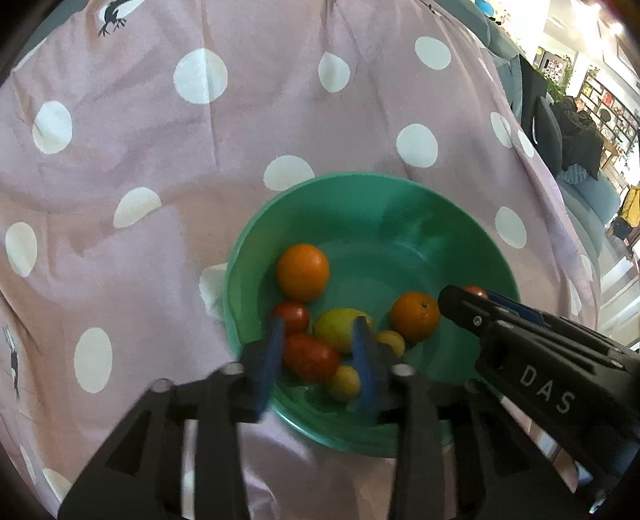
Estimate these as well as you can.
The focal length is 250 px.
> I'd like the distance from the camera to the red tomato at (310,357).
~6.1 inches.
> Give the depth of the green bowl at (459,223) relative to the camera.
~7.5 inches.
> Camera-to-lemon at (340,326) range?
~6.7 inches.
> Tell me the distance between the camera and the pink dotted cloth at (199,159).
~10.3 inches.
